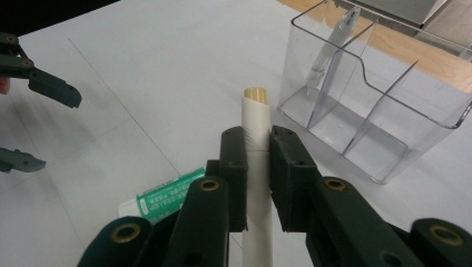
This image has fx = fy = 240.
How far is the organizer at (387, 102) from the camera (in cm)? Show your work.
Actual size ≈ 12.5 cm
Edge pixels: (285, 61), (456, 128)
Size in pixels = √((456 - 285)² + (128 - 61)²) = 184 px
Distance from the camera = focal length · actual size / size in pixels = 240 · 12.5 / 184 = 16.3 cm
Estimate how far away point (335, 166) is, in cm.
22.3
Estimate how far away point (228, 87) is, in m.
0.285
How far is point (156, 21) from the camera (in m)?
0.368
